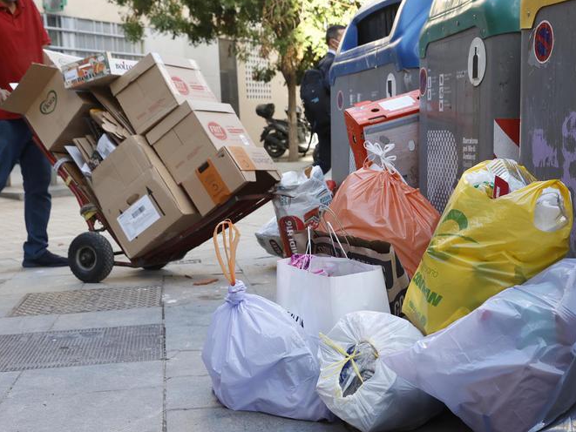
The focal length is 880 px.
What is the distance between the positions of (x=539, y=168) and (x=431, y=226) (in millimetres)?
803

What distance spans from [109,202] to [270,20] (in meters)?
10.5

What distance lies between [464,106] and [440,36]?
429 mm

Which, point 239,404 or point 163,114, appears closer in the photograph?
point 239,404

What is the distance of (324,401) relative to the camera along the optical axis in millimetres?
2642

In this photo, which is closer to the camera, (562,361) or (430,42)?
(562,361)

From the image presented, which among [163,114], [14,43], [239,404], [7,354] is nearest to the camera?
[239,404]

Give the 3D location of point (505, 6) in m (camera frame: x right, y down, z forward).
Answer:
(0.82, -0.79, 3.26)

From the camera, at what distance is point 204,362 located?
310 cm

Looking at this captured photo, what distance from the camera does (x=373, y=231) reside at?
11.8 ft

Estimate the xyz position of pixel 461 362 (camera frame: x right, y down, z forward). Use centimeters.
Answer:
(46, 39, 228)

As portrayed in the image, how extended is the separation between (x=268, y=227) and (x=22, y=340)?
203 cm

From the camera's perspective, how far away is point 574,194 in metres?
2.73

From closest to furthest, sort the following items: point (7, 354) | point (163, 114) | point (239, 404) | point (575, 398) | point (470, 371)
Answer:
point (575, 398) → point (470, 371) → point (239, 404) → point (7, 354) → point (163, 114)

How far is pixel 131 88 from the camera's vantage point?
5.01 m

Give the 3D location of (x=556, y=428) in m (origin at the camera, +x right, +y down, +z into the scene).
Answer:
(0.60, 0.48, 1.91)

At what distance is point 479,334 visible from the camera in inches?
89.3

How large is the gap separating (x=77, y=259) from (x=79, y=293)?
0.37 m

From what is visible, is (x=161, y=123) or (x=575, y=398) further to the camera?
(x=161, y=123)

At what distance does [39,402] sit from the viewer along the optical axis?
3.11 m

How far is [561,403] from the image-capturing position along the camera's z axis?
1.94 meters

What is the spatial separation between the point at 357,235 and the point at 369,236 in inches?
2.0

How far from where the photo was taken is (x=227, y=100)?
967 inches
